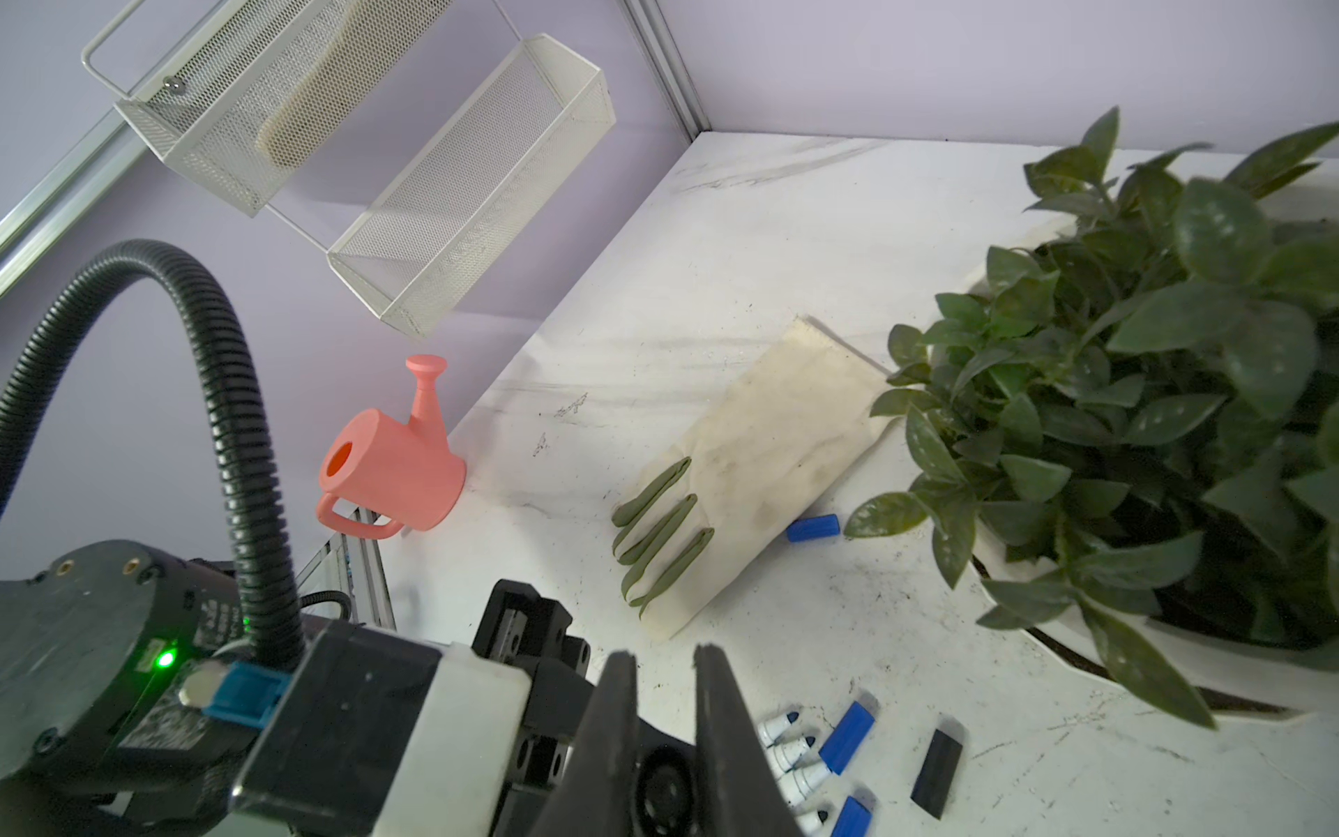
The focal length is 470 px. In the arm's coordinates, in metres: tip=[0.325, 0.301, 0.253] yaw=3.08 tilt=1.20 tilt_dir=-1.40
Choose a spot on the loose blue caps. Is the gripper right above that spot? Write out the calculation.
Loose blue caps: at (849, 736)
Spot straight below the gripper: (871, 751)
Error right in the picture ≈ -0.008 m
Error up in the picture ≈ 0.006 m
Picture right, in the arm's axes = (cos(yaw), sin(yaw)) = (cos(3.08), sin(3.08)) = (-0.998, 0.062)
Picture up, in the arm's axes = (-sin(yaw), cos(yaw)) = (-0.062, -0.998)
Move = error right × picture right + error up × picture up = -0.008 × (-0.998, 0.062) + 0.006 × (-0.062, -0.998) = (0.008, -0.006) m
Target = tip + move = (0.325, 0.301) + (0.008, -0.006) = (0.333, 0.295) m
Length of the move = √(0.008² + (-0.006)²) = 0.010 m
Lined up (within 0.02 m)? 0.010 < 0.02, so yes
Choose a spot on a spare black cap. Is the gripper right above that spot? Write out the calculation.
Spare black cap: at (938, 773)
Spot straight below the gripper: (871, 751)
Error right in the picture ≈ 0.031 m
Error up in the picture ≈ -0.010 m
Picture right, in the arm's axes = (cos(yaw), sin(yaw)) = (cos(3.08), sin(3.08)) = (-0.998, 0.062)
Picture up, in the arm's axes = (-sin(yaw), cos(yaw)) = (-0.062, -0.998)
Move = error right × picture right + error up × picture up = 0.031 × (-0.998, 0.062) + (-0.010) × (-0.062, -0.998) = (-0.030, 0.012) m
Target = tip + move = (0.325, 0.301) + (-0.030, 0.012) = (0.295, 0.313) m
Length of the move = √((-0.030)² + 0.012²) = 0.032 m
Lined up (within 0.02 m)? 0.032 ≥ 0.02, so no
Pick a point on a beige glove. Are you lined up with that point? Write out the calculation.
Beige glove: at (761, 464)
Spot straight below the gripper: (871, 751)
Error right in the picture ≈ -0.030 m
Error up in the picture ≈ 0.168 m
Picture right, in the arm's axes = (cos(yaw), sin(yaw)) = (cos(3.08), sin(3.08)) = (-0.998, 0.062)
Picture up, in the arm's axes = (-sin(yaw), cos(yaw)) = (-0.062, -0.998)
Move = error right × picture right + error up × picture up = -0.030 × (-0.998, 0.062) + 0.168 × (-0.062, -0.998) = (0.020, -0.170) m
Target = tip + move = (0.325, 0.301) + (0.020, -0.170) = (0.345, 0.131) m
Length of the move = √(0.020² + (-0.170)²) = 0.171 m
Lined up (within 0.02 m)? 0.171 ≥ 0.02, so no
